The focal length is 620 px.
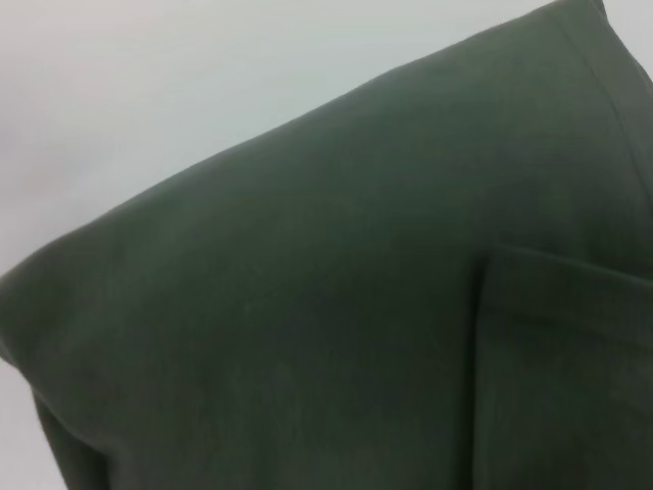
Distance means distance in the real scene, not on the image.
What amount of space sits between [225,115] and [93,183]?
2.22 inches

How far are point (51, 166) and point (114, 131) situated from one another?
0.03 meters

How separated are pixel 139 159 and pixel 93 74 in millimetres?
42

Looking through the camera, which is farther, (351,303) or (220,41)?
(220,41)

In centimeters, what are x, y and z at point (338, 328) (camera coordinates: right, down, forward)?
(0.2, 2.6, 19.5)

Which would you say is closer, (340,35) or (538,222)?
(538,222)

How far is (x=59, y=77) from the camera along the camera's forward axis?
9.59 inches

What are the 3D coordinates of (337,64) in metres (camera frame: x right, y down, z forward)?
(0.002, -0.075, 0.255)

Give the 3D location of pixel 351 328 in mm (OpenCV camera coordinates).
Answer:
(6, 26, 195)

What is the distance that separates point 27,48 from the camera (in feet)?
0.80

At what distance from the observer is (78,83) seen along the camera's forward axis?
0.801 feet

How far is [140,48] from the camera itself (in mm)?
250

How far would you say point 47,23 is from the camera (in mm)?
247

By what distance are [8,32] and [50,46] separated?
0.056 ft

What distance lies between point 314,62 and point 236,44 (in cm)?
3.3

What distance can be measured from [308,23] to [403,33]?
40 mm

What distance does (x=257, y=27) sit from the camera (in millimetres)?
257

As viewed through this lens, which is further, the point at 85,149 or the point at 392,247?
the point at 85,149

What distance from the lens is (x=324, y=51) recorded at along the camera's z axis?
0.26 meters

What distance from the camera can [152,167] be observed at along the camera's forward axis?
0.24 meters

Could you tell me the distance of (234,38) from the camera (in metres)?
0.26
